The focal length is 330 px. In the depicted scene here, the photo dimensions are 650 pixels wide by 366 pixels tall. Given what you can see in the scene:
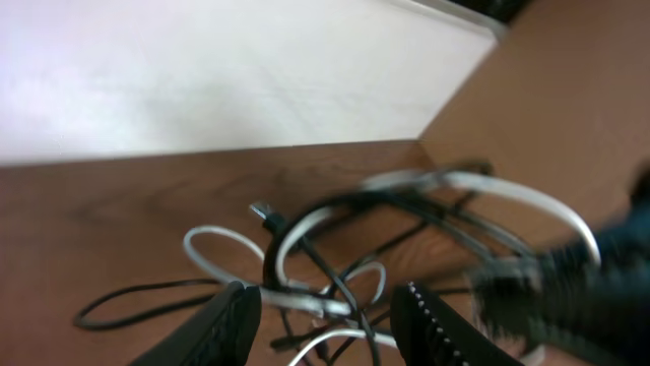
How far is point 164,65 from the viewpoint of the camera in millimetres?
465

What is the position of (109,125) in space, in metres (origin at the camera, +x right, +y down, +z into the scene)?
(-0.332, -0.088, 0.498)

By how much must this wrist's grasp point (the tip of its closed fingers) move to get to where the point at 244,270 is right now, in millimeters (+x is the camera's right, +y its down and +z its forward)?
(-132, 106, 431)

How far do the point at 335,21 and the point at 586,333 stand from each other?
545 mm

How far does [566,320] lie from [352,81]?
2.075 ft

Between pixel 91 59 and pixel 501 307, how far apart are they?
1.661 feet

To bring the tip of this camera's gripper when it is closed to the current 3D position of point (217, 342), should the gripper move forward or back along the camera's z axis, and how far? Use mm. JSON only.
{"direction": "back", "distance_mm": 24}

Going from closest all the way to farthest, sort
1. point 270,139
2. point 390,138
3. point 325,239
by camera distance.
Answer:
point 325,239 → point 270,139 → point 390,138

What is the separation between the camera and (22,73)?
38.9cm

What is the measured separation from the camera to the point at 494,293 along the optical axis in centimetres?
12.2

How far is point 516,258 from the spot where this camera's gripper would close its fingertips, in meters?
0.079

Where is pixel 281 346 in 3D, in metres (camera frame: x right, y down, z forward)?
(-0.067, 0.238, 0.482)

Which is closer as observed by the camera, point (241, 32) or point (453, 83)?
point (241, 32)

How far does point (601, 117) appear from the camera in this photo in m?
0.692

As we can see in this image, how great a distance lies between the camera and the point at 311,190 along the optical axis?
707 millimetres

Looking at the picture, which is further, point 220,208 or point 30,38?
point 220,208

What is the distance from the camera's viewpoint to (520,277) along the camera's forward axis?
0.399 feet

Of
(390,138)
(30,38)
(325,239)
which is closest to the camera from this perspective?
(30,38)

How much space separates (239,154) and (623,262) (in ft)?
2.108

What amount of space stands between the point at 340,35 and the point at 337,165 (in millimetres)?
313

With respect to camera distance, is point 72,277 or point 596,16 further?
point 596,16

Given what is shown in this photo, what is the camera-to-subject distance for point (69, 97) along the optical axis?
436 mm

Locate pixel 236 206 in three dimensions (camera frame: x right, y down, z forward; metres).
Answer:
(-0.165, 0.042, 0.597)

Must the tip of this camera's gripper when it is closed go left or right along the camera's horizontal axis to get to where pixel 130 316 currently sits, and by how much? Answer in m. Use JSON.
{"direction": "left", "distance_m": 0.251}

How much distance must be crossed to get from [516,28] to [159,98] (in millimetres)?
813

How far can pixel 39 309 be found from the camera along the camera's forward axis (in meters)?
0.382

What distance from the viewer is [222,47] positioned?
48.5 centimetres
